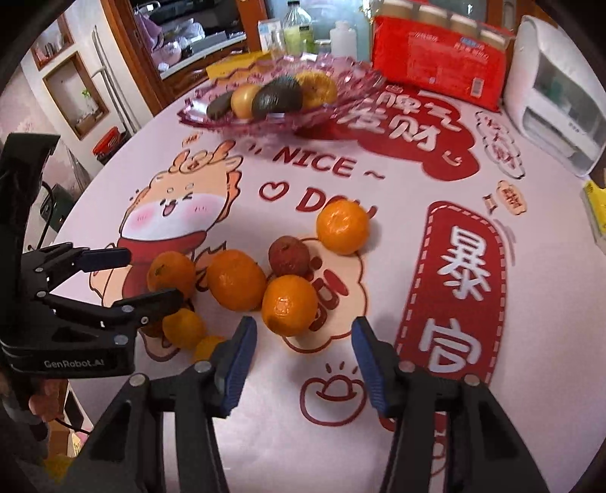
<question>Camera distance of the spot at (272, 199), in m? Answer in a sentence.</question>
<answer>Seen from the camera, the spot at (272, 199) lies at a depth of 0.219m.</answer>
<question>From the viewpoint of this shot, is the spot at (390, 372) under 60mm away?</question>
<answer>No.</answer>
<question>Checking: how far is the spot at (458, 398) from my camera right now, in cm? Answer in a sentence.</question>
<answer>The distance between the lens and the spot at (458, 398) is 5.9cm.</answer>
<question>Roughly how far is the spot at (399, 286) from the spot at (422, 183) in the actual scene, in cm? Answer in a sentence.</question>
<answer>The distance separating the spot at (399, 286) and the spot at (422, 183) is roughly 12.0cm.</answer>
